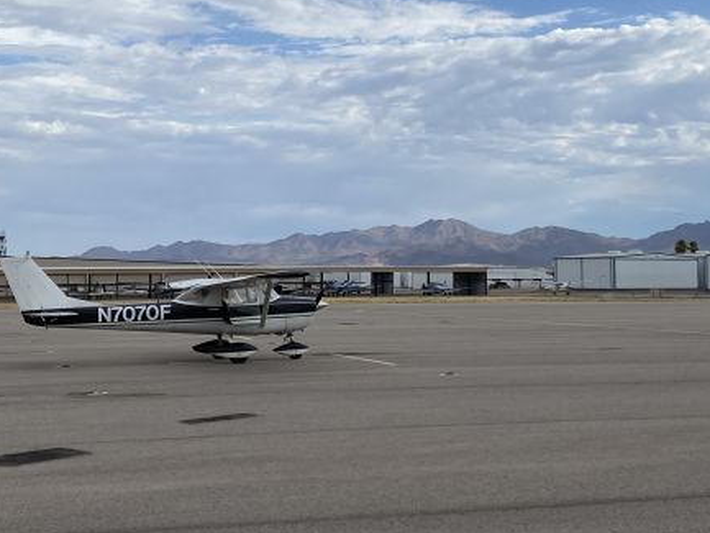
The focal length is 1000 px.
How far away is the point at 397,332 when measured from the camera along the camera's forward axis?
3916 cm

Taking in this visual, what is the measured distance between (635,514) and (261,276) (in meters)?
16.3

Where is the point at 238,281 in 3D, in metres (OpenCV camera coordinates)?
(-2.95, 0.38, 25.17)

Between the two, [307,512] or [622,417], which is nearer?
[307,512]

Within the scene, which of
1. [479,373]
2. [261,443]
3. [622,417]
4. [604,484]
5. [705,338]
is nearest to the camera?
[604,484]

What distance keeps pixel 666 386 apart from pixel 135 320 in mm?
12791

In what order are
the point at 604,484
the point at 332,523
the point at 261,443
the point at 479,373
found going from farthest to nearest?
the point at 479,373 → the point at 261,443 → the point at 604,484 → the point at 332,523

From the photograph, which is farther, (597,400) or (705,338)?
(705,338)

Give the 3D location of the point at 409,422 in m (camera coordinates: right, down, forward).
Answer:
(0.80, 2.32, 14.97)

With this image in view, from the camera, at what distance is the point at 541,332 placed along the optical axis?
38.8 m

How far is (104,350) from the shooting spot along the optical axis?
3013 cm

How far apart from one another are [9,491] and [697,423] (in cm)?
964

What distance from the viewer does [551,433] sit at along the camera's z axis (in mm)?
13733

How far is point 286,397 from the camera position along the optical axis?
18.0 meters

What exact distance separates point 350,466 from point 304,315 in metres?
15.4

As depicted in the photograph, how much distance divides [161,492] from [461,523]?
310 cm

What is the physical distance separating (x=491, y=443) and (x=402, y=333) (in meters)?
25.1

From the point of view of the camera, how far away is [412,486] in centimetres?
1034

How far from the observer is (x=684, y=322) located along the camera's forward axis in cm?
4612

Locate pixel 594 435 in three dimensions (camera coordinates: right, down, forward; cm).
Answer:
(322, 227, 1360)

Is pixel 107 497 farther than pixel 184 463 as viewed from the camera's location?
No

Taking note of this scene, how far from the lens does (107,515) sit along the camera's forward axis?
29.6 feet

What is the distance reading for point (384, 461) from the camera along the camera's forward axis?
11.7m
